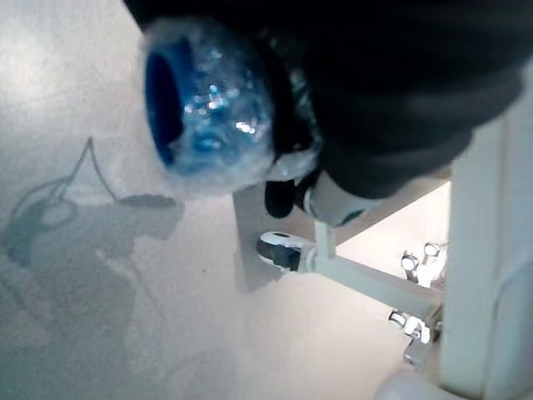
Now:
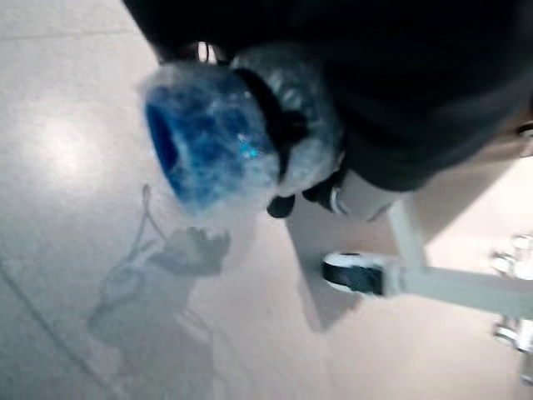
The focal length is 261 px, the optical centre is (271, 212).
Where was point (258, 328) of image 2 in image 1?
[192, 283]
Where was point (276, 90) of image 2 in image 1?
moved
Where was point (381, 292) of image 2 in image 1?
[297, 269]
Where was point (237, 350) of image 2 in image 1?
[170, 297]
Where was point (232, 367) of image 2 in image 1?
[164, 310]
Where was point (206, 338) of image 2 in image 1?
[144, 284]
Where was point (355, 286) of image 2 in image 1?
[277, 261]
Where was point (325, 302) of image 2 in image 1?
[254, 270]
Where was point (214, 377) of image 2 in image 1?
[146, 315]
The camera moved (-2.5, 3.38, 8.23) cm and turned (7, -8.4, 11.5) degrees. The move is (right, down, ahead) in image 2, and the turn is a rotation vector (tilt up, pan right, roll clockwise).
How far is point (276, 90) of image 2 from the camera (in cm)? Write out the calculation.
Same point in image 1: it moved, so can't triangulate
Depth ≈ 8.0 cm
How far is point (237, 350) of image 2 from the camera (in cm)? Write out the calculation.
Same point in image 1: (170, 297)
Lens distortion: small
With the camera's turn undone = (170, 297) rotated by (-7, 8.4, -11.5) degrees = (230, 345)
Disparity in x = 230 - 237 = -7 px, too small to triangulate
Depth ≈ 47.0 cm
